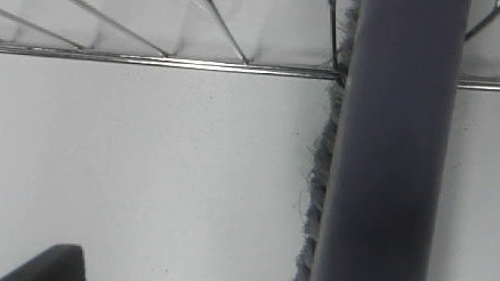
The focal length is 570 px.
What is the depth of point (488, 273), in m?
0.248
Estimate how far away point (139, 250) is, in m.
0.259
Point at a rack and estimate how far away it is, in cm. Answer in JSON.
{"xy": [209, 18], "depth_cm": 25.4}
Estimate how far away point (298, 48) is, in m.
0.254
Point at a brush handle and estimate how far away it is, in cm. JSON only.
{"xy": [390, 167], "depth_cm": 14.7}
